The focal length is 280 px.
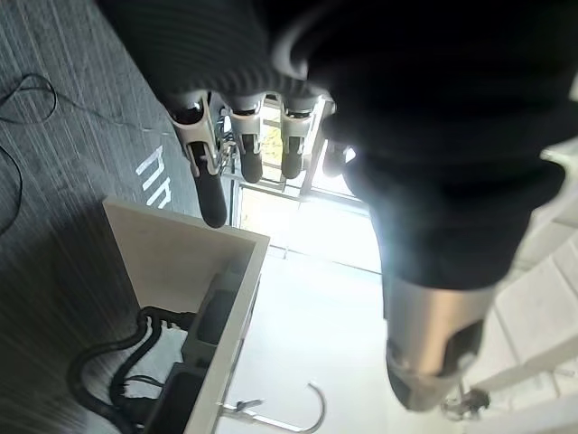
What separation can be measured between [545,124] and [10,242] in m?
1.162

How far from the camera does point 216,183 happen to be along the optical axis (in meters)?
0.142

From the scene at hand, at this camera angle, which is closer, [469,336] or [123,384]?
[469,336]

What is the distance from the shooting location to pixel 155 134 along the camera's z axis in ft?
4.778

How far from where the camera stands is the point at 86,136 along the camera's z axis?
3.293ft

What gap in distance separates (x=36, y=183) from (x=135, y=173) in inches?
20.60

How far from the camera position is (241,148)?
6.24 inches

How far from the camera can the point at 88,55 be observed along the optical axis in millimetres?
919

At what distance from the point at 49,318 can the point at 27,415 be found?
0.383 m

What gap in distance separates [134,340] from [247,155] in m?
1.152

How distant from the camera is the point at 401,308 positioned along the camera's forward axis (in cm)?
6.7

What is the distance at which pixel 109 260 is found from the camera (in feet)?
4.355

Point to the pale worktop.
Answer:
(181, 245)

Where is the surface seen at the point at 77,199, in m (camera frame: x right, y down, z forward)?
(-0.794, -0.121, 1.031)

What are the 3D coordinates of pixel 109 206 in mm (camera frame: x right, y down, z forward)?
(-790, -111, 1209)

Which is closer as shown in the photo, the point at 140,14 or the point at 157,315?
the point at 140,14

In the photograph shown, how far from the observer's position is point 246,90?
0.275ft

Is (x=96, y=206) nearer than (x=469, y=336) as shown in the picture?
No
